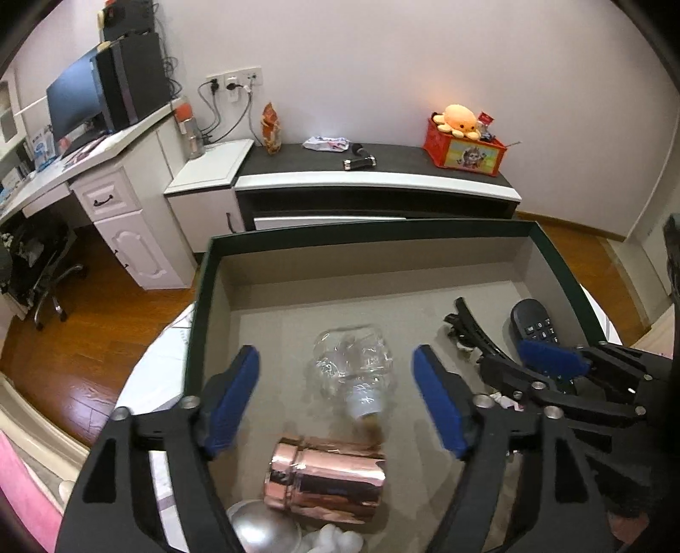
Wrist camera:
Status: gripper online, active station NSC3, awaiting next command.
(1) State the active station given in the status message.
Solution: NSC3
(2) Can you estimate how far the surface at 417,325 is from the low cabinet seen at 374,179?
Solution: roughly 77.7 cm
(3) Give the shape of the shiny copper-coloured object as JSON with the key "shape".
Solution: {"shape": "cylinder"}
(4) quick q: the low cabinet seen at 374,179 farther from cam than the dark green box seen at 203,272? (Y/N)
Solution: Y
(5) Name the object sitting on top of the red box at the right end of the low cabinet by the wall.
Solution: An orange plush toy
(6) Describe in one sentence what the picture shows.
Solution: A gripper with blue pads is held over an open box of assorted items, including a clear bottle and a shiny copper-coloured cylinder, in a room with a desk and a low cabinet against the wall.
